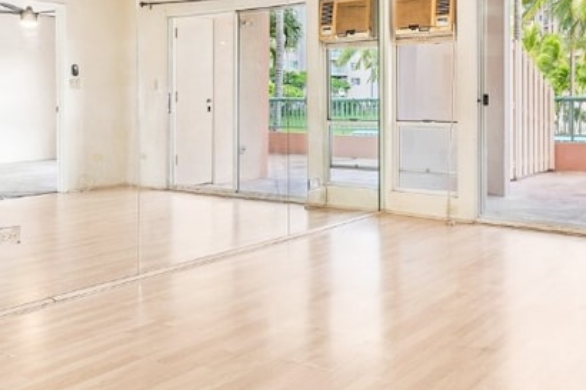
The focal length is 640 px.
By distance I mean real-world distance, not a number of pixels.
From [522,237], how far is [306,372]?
301 centimetres

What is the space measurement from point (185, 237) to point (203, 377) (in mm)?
2178

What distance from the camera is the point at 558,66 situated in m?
8.75

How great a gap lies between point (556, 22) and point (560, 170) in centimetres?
218

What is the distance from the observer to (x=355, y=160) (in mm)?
6418

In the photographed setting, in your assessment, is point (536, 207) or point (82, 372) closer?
point (82, 372)

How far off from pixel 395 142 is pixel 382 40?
1033mm

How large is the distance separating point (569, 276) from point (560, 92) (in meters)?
5.60

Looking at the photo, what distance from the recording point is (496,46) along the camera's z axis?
634 centimetres

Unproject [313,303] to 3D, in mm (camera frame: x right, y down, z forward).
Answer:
(140, 588, 3769)

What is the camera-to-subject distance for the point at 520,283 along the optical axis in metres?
3.96

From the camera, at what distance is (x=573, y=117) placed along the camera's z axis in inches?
345

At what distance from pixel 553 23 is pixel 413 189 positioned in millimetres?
4359

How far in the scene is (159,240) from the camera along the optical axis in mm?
4697

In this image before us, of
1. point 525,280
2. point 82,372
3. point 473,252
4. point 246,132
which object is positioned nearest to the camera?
point 82,372

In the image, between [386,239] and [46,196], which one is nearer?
[46,196]

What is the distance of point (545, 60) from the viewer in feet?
28.5

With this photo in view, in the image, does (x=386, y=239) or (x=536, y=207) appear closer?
(x=386, y=239)

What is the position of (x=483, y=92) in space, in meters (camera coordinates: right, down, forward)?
(1.81, -0.98, 5.78)

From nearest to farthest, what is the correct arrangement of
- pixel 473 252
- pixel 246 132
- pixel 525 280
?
pixel 525 280, pixel 473 252, pixel 246 132

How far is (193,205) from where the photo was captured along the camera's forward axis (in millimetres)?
5198

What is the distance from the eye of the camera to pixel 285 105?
228 inches

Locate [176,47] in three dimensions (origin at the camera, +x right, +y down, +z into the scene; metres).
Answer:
(-0.86, -1.13, 4.81)
